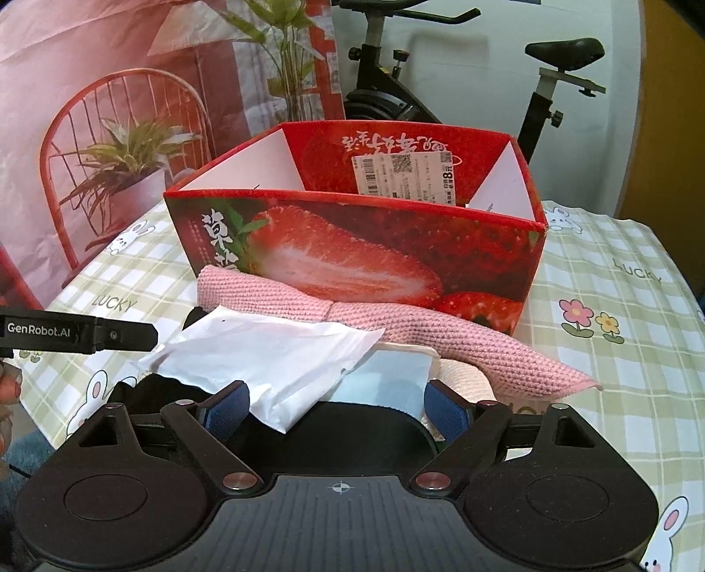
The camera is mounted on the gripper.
**Question:** Which one is less deep in the scene, point (80,247) or the red box near (353,247)?
**Answer:** Of the red box near (353,247) and point (80,247), the one nearer the lens is the red box near (353,247).

**Question:** Which one is less deep in the scene, point (393,211) or point (343,181)?
**Answer:** Of point (343,181) and point (393,211), the one nearer the lens is point (393,211).

**Question:** Which one is less deep in the scene, point (406,67) or point (201,409)?
**Answer:** Of point (201,409) and point (406,67), the one nearer the lens is point (201,409).

**Question:** Which one is less deep in the scene, point (308,208) or point (245,225)?
**Answer:** Of point (245,225) and point (308,208), the one nearer the lens is point (308,208).

